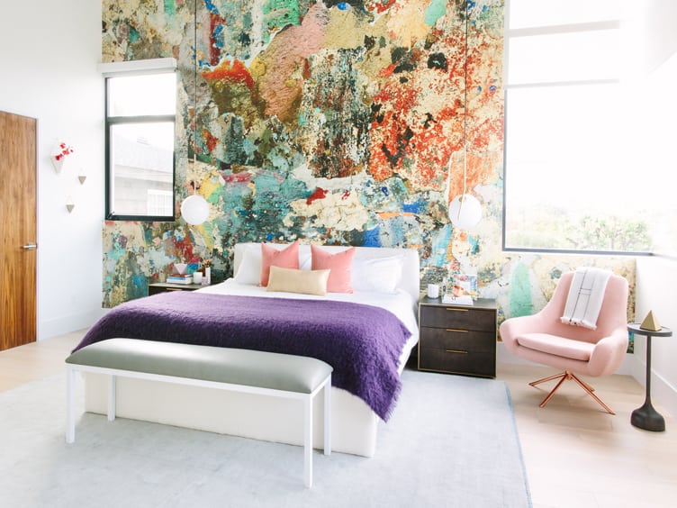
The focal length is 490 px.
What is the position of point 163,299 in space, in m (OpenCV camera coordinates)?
(-1.28, 0.33, 3.56)

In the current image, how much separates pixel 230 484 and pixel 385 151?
3.22 m

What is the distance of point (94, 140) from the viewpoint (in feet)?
18.0

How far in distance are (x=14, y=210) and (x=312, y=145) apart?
2.86 metres

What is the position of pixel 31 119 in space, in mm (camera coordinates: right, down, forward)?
(-2949, -1291, 4684)

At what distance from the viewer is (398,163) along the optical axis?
4555 millimetres

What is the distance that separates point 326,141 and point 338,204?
628 mm

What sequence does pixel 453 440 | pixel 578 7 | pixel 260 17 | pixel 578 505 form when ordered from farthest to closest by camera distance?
pixel 260 17 → pixel 578 7 → pixel 453 440 → pixel 578 505

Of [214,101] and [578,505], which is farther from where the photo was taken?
[214,101]

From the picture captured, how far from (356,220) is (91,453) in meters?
2.93

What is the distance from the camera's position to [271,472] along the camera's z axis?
2396mm

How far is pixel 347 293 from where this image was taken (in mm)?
4145

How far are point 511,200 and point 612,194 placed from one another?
2.71 ft

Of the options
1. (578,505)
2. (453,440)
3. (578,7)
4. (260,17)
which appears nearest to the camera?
(578,505)

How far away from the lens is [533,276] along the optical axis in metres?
4.32

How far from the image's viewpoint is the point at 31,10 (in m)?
4.67

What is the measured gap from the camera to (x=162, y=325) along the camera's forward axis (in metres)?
3.01

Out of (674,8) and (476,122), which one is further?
(476,122)

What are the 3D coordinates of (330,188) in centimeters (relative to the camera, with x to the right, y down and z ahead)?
(-7, -64, 476)

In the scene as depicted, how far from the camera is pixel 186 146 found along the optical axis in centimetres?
525

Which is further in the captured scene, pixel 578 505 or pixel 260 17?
pixel 260 17

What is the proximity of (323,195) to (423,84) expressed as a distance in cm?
138

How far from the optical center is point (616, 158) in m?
4.21
